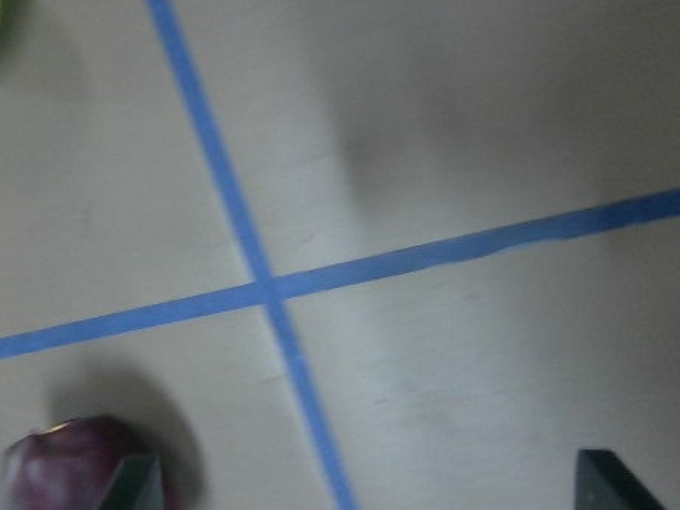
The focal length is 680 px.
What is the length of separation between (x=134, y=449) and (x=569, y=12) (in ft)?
0.82

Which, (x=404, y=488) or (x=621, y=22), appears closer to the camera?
(x=621, y=22)

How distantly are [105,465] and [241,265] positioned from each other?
0.10 m

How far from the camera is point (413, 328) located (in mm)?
281

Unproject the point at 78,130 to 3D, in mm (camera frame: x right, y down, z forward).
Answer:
(-111, -53, 284)

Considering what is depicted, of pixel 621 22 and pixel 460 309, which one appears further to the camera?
pixel 460 309

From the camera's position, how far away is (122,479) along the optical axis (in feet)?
0.44

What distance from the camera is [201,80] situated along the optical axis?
0.877ft

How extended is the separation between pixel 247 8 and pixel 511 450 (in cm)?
20.7

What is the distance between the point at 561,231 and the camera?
0.26 meters

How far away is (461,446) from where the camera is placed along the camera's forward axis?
29.2 cm

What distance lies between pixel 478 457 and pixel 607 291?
0.09 metres

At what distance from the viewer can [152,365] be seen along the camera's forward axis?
0.31 metres

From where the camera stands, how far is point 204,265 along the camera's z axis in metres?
0.29

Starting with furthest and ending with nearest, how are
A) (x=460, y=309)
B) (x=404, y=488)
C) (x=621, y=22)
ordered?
(x=404, y=488), (x=460, y=309), (x=621, y=22)

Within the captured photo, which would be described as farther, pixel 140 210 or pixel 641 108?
pixel 140 210

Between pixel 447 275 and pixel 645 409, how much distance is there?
9.2 cm

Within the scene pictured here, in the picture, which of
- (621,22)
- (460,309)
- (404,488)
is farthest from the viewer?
(404,488)

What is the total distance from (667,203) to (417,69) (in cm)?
10.2

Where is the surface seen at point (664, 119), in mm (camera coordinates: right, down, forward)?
(113, -47, 241)

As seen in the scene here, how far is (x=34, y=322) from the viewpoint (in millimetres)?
315

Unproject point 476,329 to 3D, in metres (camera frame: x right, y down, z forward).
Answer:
(0.054, 0.030, 0.276)

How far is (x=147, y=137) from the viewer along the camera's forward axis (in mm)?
279
